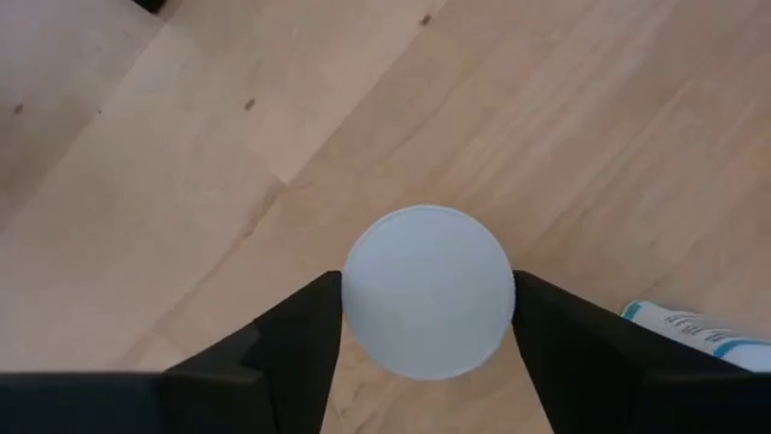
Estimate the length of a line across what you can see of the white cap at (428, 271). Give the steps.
Real size ≈ 4.3 cm
Edge pixels: (428, 205), (428, 379)
Apparent size = 379 - 205 = 174 px
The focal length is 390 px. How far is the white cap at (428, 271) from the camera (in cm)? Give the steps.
Distance = focal length × real size / apparent size = 390 × 4.3 / 174 = 9.6 cm
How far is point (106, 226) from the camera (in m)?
0.180
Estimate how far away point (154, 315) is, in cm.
17.8
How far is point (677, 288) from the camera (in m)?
0.152
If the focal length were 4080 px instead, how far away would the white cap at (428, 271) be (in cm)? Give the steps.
Distance = focal length × real size / apparent size = 4080 × 4.3 / 174 = 100.8 cm
